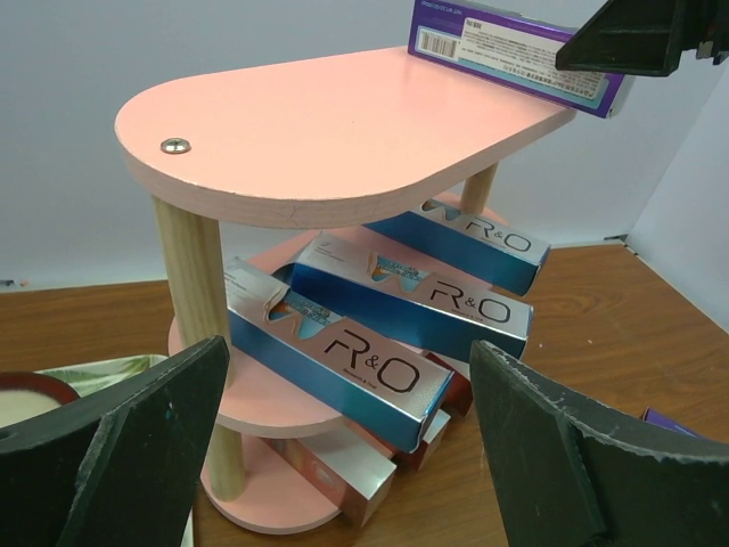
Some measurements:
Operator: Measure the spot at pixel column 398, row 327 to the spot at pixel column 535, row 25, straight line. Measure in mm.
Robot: around 249mm
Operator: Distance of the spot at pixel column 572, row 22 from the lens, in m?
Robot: around 0.627m
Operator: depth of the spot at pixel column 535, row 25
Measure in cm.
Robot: around 32.7cm
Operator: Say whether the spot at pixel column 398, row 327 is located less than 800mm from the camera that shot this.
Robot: yes
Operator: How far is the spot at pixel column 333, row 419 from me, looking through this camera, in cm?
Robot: around 29.4cm
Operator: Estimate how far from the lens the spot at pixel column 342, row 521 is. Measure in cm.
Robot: around 42.5cm
